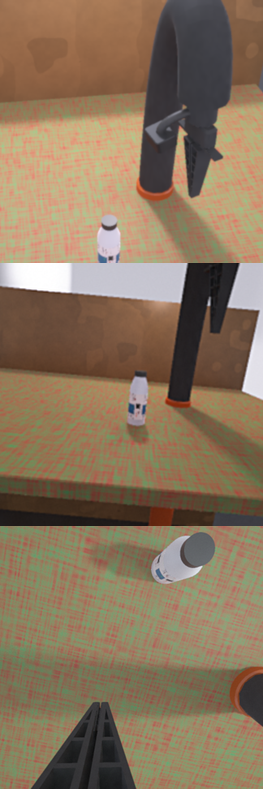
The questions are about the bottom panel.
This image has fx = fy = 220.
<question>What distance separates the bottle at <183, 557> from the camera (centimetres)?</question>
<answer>roughly 22.2 centimeters</answer>
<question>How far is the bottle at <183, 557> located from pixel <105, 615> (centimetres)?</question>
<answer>roughly 16.2 centimeters</answer>
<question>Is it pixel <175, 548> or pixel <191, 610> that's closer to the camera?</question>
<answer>pixel <175, 548></answer>
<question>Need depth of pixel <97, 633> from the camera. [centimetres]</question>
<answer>roughly 35.7 centimeters</answer>
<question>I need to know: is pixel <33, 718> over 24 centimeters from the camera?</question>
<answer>yes</answer>
